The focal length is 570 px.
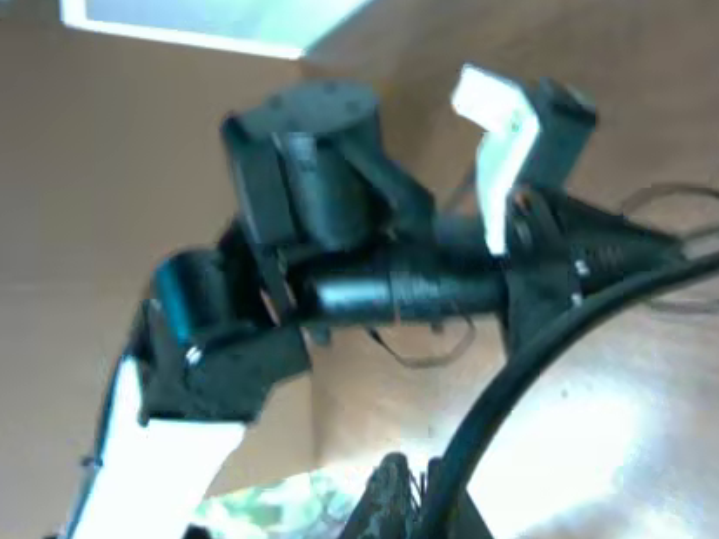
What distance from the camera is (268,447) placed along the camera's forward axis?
1119 mm

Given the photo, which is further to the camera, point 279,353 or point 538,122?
point 279,353

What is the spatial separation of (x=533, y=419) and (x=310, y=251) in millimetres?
389

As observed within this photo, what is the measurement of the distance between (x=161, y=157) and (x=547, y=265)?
902mm

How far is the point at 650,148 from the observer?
422 mm

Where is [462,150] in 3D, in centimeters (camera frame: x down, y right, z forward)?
(-13.9, 12.1, 65.3)

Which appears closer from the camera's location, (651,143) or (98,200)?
(651,143)

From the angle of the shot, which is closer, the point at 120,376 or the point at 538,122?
the point at 538,122

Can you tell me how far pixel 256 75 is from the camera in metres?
1.089

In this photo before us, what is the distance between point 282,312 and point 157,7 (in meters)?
0.830

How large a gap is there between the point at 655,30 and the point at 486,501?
1.687 feet

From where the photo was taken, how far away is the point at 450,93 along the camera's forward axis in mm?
670

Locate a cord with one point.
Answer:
(556, 334)

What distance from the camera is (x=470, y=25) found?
629 mm

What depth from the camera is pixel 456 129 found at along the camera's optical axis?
0.662m

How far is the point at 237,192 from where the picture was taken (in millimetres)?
249

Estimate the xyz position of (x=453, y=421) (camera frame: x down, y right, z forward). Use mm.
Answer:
(191, 119, 697)

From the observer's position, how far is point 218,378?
26.2 cm
